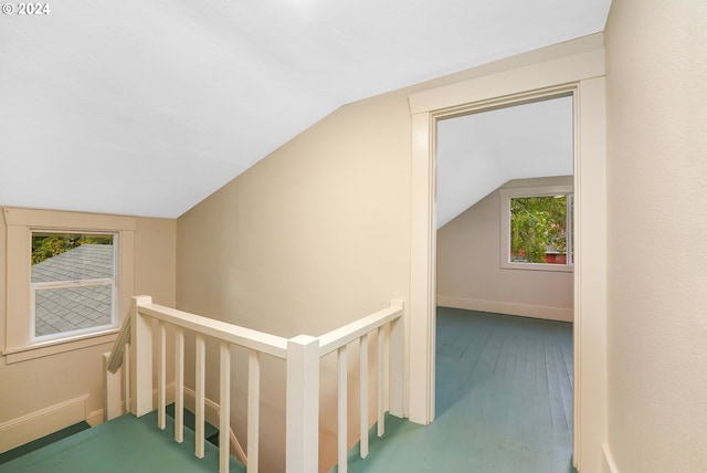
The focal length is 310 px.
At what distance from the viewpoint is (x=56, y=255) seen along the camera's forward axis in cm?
286

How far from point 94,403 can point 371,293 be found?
3.10 metres

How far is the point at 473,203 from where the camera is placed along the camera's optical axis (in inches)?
184

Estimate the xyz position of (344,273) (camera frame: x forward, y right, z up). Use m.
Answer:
(2.07, -0.06, -0.25)

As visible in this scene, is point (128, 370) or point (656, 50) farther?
point (128, 370)

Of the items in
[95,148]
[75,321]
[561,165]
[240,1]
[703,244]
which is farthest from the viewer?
[561,165]

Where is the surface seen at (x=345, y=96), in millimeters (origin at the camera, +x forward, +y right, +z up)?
(1986, -54, 906)

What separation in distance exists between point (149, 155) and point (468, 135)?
8.36 ft

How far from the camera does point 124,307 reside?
318cm

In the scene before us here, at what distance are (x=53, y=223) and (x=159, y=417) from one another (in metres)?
2.13

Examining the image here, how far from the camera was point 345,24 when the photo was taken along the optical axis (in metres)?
1.39

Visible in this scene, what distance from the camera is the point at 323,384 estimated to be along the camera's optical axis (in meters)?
2.24

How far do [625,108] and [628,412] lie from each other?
103cm

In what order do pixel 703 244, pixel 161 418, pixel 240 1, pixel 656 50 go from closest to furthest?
1. pixel 703 244
2. pixel 656 50
3. pixel 240 1
4. pixel 161 418

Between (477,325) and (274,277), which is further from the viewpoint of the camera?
(477,325)

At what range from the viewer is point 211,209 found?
309 centimetres

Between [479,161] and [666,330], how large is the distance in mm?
2848

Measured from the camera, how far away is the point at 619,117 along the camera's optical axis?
3.72 ft

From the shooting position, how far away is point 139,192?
8.80 feet

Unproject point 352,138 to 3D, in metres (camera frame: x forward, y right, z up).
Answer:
(2.03, 0.00, 0.65)

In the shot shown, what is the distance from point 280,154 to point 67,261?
2.35 meters

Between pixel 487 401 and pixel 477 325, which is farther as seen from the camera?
pixel 477 325

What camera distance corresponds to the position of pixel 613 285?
121 cm
